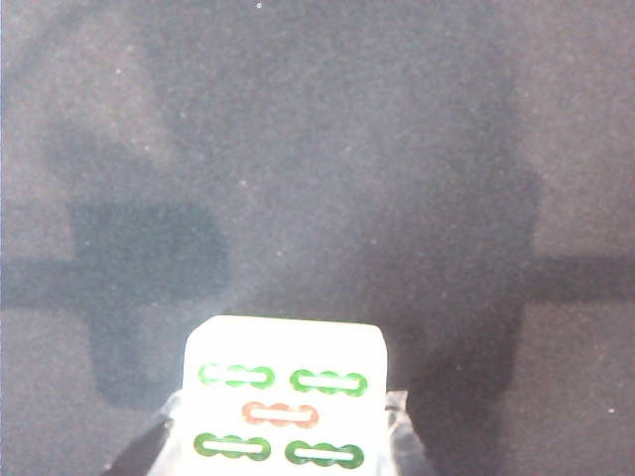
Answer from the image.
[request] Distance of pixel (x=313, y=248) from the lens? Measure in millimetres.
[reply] 112 mm.
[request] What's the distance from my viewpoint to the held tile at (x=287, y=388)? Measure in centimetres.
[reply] 9.7 cm.
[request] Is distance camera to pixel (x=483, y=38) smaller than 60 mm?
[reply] No.
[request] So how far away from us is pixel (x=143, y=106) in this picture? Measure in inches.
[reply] 4.0 in.
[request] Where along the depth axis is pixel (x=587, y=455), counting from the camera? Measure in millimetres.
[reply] 132 mm.
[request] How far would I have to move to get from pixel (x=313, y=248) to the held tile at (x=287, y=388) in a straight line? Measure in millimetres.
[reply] 34 mm.
